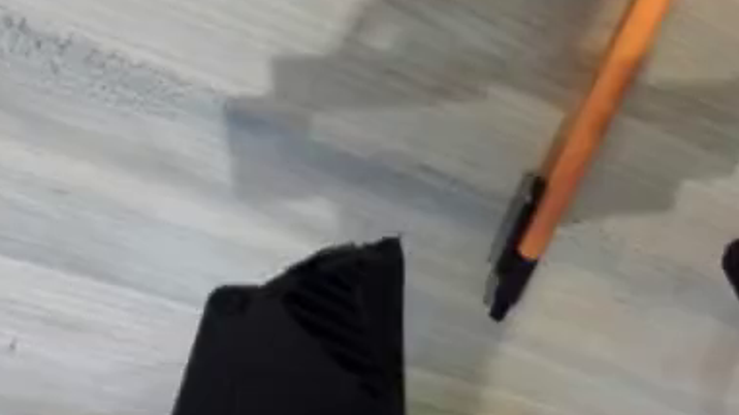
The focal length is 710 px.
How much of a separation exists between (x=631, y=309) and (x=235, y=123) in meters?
0.18

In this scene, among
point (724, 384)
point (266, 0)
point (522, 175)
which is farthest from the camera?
point (724, 384)

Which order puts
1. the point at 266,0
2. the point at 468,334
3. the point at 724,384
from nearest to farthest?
the point at 266,0
the point at 468,334
the point at 724,384

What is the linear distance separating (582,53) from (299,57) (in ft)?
0.31

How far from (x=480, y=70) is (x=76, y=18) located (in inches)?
4.99

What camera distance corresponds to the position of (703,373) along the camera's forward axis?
32.1 cm

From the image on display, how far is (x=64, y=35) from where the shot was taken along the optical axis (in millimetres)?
220

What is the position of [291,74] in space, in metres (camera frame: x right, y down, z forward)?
(-0.025, -0.043, 0.231)

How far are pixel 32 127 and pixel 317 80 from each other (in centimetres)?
9.4

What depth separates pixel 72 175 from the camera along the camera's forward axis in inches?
9.68

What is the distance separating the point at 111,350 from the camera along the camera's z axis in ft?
0.95

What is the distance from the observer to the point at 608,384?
32.0 cm

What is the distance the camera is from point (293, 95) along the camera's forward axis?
23.6 centimetres

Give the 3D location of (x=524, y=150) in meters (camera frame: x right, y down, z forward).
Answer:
(0.056, -0.021, 0.252)

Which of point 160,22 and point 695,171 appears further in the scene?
point 695,171

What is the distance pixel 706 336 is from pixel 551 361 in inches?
2.77

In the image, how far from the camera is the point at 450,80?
0.774ft

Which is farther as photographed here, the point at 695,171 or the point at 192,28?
the point at 695,171

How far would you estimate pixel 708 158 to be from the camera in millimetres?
258

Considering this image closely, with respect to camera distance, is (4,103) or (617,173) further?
(617,173)

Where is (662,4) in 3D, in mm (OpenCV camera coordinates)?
(94, -65, 221)

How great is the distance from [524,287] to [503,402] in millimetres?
72

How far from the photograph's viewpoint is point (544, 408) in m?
0.33
